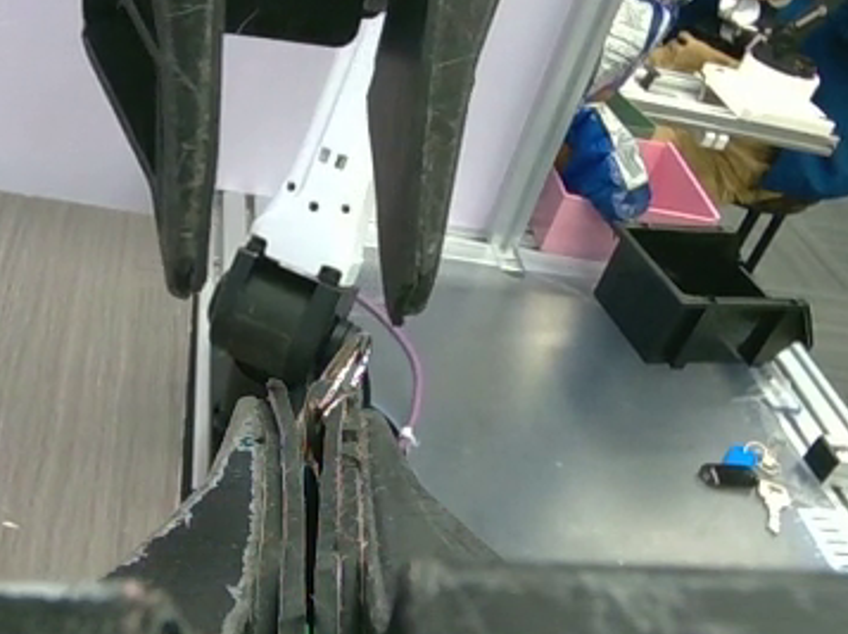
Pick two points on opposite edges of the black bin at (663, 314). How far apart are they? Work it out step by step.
Actual span ≈ 17.8 cm
Edge pixels: (596, 293), (805, 305)
Span in pixels = √((805 - 596)² + (305 - 293)²) = 209 px
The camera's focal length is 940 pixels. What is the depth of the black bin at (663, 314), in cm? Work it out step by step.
Distance = focal length · actual span / span in pixels = 940 · 17.8 / 209 = 80.1 cm
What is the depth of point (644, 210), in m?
0.91
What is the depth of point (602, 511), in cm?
66.2
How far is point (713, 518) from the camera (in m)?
0.68
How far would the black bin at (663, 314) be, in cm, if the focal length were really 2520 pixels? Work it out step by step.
Distance = focal length · actual span / span in pixels = 2520 · 17.8 / 209 = 214.6 cm
